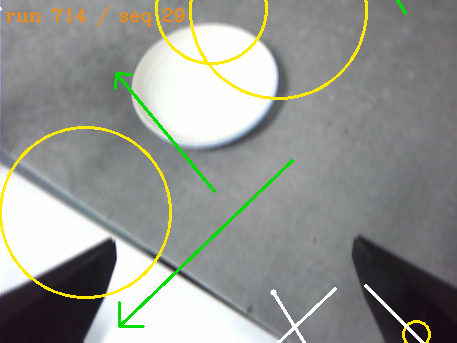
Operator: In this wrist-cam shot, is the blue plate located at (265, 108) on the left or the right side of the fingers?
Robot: right
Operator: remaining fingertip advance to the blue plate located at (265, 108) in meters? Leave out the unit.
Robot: 0.318
